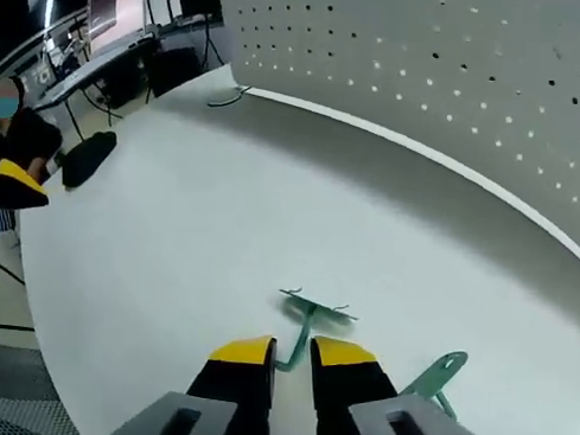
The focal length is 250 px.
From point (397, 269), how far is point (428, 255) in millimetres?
28

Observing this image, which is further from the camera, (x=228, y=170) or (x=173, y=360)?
(x=228, y=170)

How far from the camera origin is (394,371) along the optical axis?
0.109m

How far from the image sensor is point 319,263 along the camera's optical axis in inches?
6.14

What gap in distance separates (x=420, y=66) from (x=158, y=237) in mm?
258

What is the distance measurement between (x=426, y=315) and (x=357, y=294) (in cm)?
4.6

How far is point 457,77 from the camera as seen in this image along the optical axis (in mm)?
149

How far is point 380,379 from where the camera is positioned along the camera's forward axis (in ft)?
0.209

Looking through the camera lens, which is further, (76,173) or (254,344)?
(76,173)

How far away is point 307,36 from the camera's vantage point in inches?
8.31

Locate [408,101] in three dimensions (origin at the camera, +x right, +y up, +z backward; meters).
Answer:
(0.110, 0.108, -0.197)

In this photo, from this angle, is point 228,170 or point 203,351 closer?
point 203,351

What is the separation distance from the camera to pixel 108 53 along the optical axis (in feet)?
1.222

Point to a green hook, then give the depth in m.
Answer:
(312, 314), 0.133 m

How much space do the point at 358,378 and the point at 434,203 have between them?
16.3 centimetres

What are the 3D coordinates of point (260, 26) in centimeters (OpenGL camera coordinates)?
(-3.5, 22.7, -23.3)

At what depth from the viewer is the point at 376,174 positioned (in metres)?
0.205

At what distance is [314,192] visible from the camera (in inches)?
7.68
